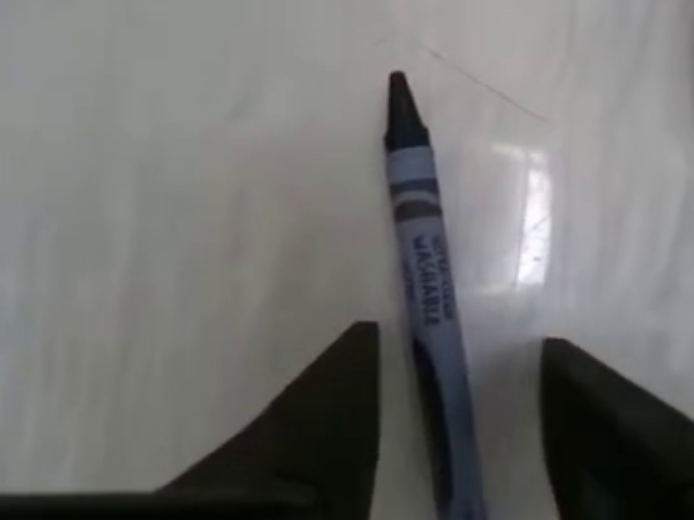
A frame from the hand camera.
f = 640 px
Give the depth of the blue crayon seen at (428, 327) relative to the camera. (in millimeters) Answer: about 98 mm
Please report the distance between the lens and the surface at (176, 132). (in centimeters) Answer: about 9.9 cm
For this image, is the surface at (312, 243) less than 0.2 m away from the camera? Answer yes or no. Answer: yes
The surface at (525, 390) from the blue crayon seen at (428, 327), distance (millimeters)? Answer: about 20 mm
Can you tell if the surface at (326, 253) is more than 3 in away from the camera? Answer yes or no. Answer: yes
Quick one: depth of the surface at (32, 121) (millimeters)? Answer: about 99 mm
